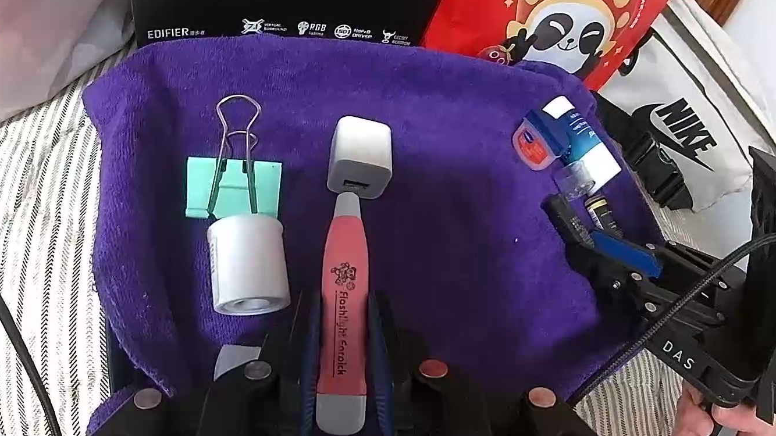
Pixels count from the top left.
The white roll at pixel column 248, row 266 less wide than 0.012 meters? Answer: no
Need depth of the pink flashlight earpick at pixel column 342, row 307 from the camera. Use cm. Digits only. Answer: 11.7
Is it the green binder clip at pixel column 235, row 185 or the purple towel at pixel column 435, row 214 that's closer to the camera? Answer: green binder clip
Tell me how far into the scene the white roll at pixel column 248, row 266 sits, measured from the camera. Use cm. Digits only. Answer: 11.8
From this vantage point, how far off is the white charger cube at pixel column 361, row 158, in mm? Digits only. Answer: 156
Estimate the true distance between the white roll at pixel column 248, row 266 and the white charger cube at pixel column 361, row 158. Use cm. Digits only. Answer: 6.9
